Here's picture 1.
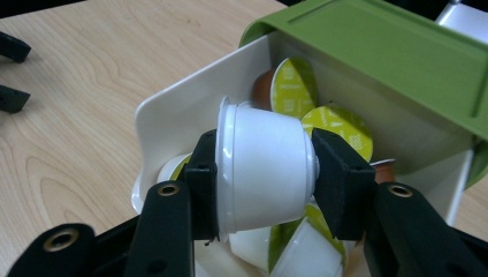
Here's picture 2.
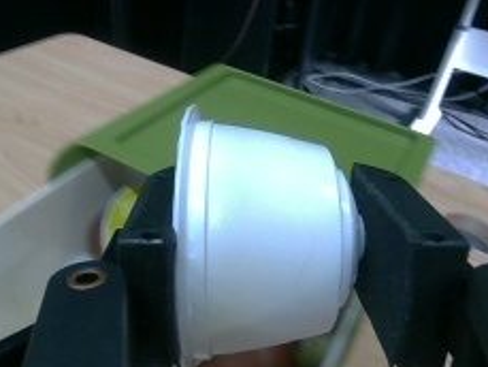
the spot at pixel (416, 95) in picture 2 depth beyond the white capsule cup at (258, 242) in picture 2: 1988 millimeters
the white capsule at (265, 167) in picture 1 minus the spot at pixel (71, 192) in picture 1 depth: -120 millimeters
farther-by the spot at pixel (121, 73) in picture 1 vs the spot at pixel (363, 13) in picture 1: 99 millimeters
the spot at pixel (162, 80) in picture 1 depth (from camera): 304 millimeters
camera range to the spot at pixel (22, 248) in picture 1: 172 millimeters
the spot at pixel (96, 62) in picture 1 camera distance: 309 millimeters
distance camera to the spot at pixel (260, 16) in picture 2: 1517 millimeters
